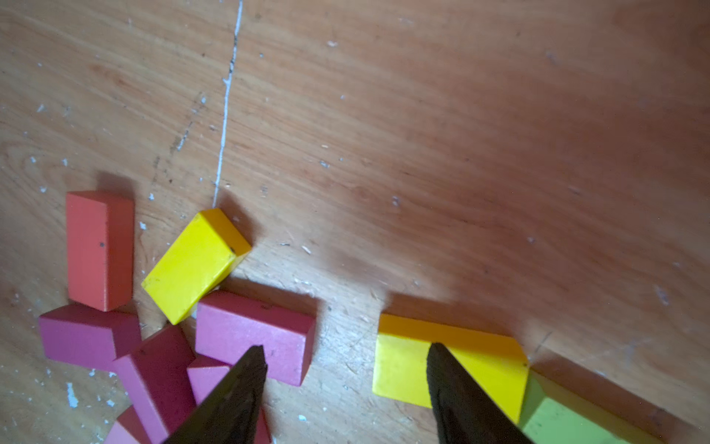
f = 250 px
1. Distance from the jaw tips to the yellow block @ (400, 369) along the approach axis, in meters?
0.009 m
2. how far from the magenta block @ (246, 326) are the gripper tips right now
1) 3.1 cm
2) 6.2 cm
2)
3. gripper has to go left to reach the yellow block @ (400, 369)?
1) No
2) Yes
1)
